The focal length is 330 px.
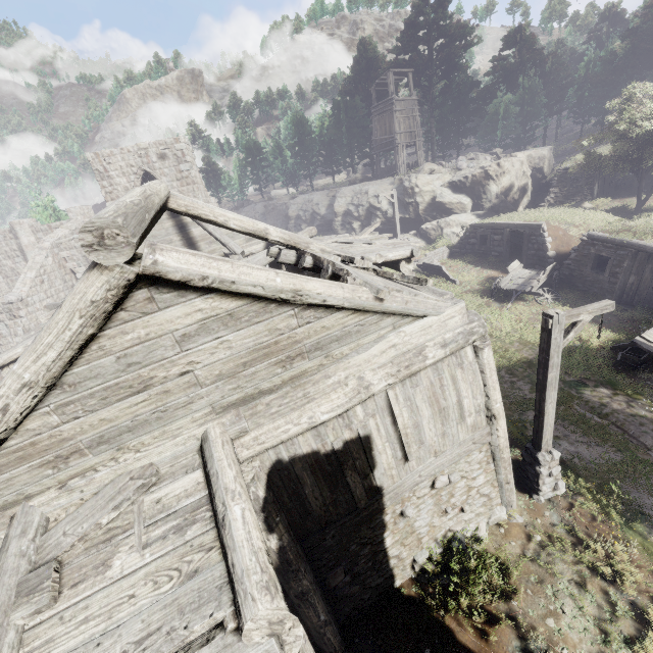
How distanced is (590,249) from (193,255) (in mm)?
18869

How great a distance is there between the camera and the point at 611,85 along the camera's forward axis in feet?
101

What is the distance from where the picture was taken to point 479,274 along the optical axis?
1992cm

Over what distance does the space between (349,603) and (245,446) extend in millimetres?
4642

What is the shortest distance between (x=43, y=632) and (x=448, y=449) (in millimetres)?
6143

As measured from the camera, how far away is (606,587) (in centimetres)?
639

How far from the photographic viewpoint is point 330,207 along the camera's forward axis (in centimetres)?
3769

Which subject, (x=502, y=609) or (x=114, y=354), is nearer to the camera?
(x=114, y=354)

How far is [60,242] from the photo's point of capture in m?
23.2

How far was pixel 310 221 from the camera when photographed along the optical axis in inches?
1556

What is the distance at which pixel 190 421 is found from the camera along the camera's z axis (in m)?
4.47

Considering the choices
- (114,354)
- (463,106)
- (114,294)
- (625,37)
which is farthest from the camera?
(463,106)

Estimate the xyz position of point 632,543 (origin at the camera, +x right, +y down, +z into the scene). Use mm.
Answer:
(6486, 4602, 6930)

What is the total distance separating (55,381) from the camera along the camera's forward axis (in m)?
3.51

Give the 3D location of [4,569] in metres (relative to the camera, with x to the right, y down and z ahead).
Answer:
(-3.32, 2.51, 3.37)

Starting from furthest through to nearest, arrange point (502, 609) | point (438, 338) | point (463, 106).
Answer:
point (463, 106), point (502, 609), point (438, 338)

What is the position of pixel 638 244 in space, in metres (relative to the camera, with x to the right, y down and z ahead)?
(12.93, -3.41, 13.54)

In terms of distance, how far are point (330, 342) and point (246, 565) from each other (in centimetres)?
284

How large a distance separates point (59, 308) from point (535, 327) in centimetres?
1529

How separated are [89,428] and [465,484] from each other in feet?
23.0

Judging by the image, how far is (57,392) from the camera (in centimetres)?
362

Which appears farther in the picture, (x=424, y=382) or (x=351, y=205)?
(x=351, y=205)
